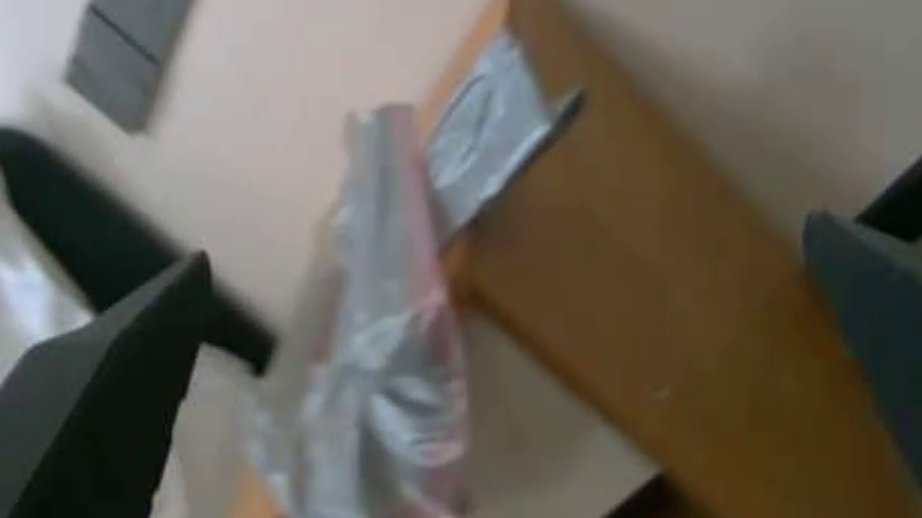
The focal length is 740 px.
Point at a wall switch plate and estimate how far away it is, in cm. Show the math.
Location: (125, 24)
Endpoints: (83, 11), (178, 43)
Size in pixels = √((178 − 83)² + (43 − 11)²) = 100 px
Real size ≈ 10.4 cm
Distance = focal length × real size ÷ size in pixels = 740 × 10.4 ÷ 100 = 77.0 cm
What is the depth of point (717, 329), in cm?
52.2
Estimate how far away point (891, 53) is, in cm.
64.2
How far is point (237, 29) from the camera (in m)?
0.736
